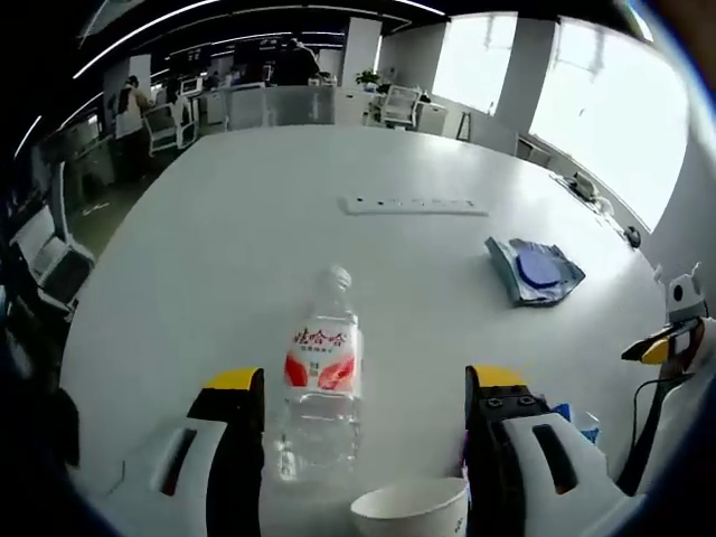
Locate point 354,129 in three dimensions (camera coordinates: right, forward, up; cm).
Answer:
(-3.9, 74.4, 48.6)

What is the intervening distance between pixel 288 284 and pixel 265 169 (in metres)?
0.318

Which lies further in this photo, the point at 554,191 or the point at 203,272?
the point at 554,191

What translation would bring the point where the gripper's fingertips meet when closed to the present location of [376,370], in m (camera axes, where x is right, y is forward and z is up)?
(0.012, 0.065, -0.040)

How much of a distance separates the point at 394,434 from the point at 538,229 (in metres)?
0.516

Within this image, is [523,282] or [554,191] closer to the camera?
[523,282]

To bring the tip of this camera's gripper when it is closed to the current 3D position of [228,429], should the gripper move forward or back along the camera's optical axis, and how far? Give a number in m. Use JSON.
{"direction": "back", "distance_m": 0.070}

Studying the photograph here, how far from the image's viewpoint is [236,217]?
31.0cm

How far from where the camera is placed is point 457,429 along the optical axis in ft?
0.504

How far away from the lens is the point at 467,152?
77.2 cm

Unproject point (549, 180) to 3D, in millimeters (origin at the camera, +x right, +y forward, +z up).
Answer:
(946, 875, 433)

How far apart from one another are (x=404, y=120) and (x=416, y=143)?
2.610m

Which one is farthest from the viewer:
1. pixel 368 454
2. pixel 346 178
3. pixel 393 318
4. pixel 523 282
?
pixel 346 178

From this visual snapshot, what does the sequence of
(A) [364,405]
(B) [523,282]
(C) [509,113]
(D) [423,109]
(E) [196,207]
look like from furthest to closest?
(D) [423,109]
(C) [509,113]
(E) [196,207]
(B) [523,282]
(A) [364,405]

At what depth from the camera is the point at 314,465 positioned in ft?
0.362

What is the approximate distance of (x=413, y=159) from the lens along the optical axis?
573mm

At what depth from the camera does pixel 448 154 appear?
0.678 m

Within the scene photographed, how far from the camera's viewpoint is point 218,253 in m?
0.256

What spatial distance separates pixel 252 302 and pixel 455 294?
225mm

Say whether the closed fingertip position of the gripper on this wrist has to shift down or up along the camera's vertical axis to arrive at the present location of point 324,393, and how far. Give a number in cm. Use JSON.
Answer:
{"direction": "down", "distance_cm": 2.4}

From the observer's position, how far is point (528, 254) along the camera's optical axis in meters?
0.324

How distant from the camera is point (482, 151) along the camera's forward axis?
0.864m

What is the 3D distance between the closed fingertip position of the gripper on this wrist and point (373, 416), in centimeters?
7.8

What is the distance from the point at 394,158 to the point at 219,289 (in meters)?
0.507

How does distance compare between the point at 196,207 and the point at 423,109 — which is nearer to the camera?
the point at 196,207

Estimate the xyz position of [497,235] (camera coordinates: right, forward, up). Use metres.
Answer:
(0.236, 0.372, 0.053)

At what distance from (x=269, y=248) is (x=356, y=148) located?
43.3 cm
